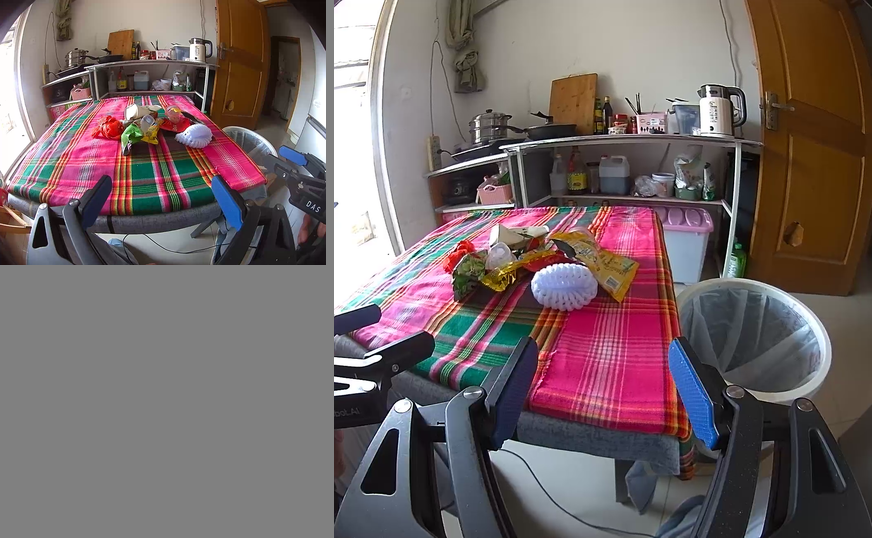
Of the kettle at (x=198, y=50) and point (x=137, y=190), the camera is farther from the kettle at (x=198, y=50).
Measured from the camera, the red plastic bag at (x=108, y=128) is 24.6 cm away.
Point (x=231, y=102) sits 118.4 cm from the camera.
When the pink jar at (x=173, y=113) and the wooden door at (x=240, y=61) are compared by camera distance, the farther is the wooden door.
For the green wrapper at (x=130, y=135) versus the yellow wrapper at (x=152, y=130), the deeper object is the yellow wrapper.
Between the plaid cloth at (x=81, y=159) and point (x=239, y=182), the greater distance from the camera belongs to the plaid cloth at (x=81, y=159).
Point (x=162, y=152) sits 25.1 cm from the camera.
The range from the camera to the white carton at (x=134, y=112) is 28.9 cm.
